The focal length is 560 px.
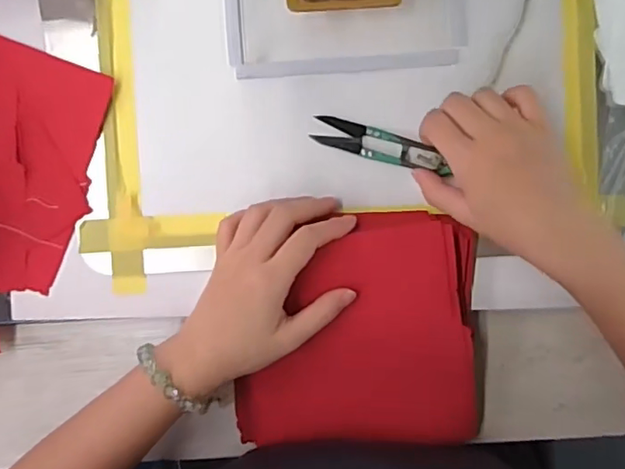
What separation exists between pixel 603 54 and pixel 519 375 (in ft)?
0.82

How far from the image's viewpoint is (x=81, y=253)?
42.5cm

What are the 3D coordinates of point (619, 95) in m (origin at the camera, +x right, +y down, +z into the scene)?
(0.223, -0.101, 0.393)

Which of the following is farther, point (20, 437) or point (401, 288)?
point (20, 437)

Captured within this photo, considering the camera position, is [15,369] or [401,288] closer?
[401,288]

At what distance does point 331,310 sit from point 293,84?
16.9 cm

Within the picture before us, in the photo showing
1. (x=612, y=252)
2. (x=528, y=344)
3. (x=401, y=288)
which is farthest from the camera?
(x=528, y=344)

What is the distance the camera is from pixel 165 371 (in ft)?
1.22

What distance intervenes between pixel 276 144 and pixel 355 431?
0.710 feet

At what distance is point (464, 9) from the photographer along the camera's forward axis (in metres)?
0.41

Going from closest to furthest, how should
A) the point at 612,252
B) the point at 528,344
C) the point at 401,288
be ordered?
1. the point at 612,252
2. the point at 401,288
3. the point at 528,344

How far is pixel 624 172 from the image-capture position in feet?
1.29

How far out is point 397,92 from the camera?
1.341ft

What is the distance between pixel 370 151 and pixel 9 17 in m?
0.28

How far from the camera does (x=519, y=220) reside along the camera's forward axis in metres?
0.35

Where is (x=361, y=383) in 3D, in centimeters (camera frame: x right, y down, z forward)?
(3.6, 10.7, 39.7)

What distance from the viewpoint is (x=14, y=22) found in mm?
431

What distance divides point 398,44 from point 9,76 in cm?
28.6

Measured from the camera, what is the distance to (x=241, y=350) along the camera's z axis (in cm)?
36.2

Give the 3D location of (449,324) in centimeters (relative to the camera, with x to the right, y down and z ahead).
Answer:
(9.7, 6.4, 38.7)

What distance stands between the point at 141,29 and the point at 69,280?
19.2 centimetres

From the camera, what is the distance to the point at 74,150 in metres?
0.42
